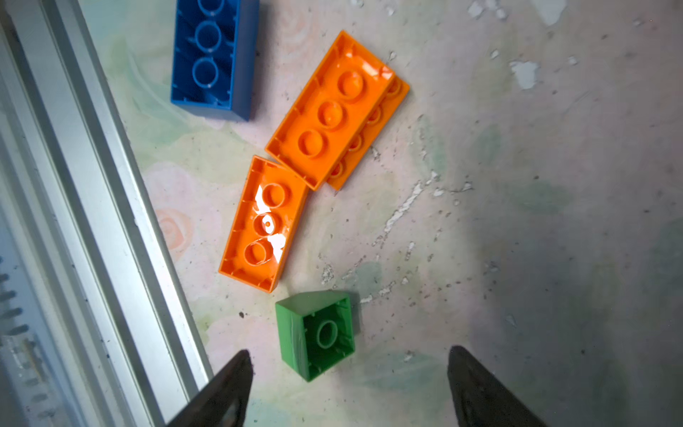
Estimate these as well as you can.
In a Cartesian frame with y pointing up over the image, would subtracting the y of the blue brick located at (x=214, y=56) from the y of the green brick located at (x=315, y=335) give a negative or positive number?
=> negative
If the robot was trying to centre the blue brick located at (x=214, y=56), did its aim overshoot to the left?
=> no
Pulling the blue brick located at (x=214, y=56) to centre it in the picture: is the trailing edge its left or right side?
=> left
